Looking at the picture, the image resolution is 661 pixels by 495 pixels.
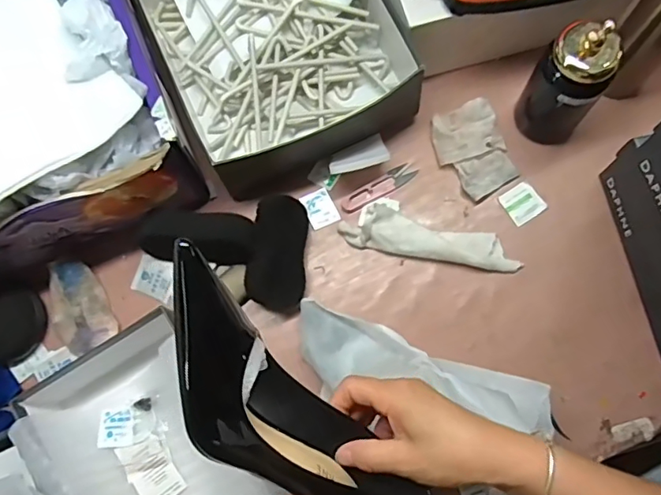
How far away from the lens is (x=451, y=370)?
0.537 meters

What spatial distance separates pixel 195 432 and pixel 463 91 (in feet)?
1.829

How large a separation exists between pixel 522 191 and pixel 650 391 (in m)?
0.271

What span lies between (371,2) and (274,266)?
342 millimetres

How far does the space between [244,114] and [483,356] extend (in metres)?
0.406

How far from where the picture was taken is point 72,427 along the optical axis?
1.849ft

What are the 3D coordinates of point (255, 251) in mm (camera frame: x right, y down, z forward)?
(-81, 6, 593)

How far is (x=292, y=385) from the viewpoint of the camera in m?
0.380

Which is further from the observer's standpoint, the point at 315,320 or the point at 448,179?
the point at 448,179

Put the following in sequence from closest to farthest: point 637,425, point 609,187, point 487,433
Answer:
point 487,433, point 637,425, point 609,187

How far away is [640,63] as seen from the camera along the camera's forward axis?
0.633 metres

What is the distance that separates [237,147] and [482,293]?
34.6cm

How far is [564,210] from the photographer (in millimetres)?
647

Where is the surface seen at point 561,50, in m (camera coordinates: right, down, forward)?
(0.237, -0.200, 0.559)

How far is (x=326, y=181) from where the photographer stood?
2.201 ft

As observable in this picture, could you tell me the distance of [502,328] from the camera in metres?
0.610

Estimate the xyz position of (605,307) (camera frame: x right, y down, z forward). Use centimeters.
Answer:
(32.5, 7.3, 61.9)

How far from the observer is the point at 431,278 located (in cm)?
63.0

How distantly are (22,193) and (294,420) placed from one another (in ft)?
1.170

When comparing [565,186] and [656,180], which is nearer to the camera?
[656,180]

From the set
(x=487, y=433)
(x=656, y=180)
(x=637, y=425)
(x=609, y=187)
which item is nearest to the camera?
(x=487, y=433)

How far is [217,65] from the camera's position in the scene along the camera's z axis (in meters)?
0.702

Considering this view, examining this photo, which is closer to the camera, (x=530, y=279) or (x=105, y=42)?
(x=105, y=42)
